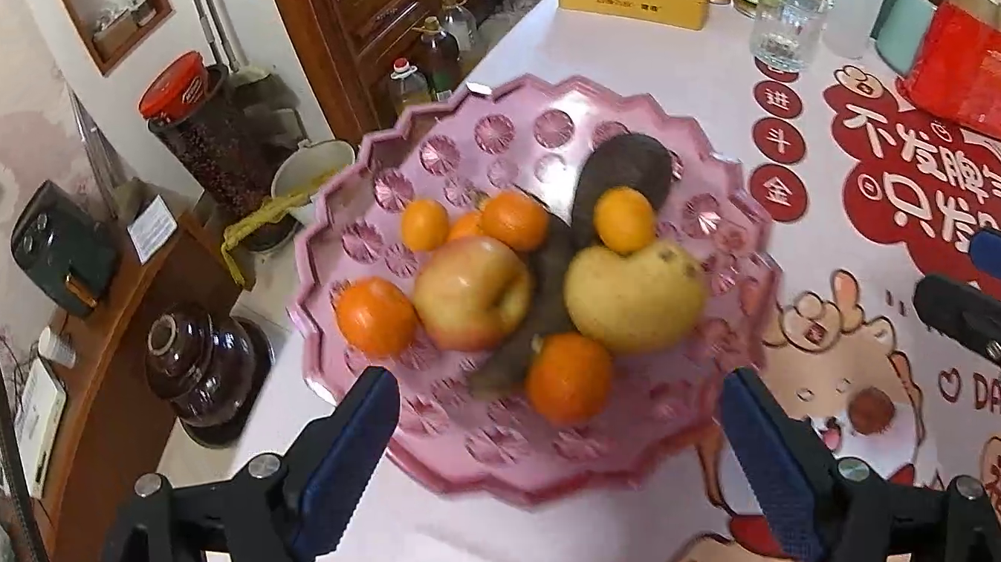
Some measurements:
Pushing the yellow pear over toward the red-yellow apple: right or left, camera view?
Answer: left
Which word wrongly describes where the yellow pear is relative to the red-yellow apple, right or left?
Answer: left
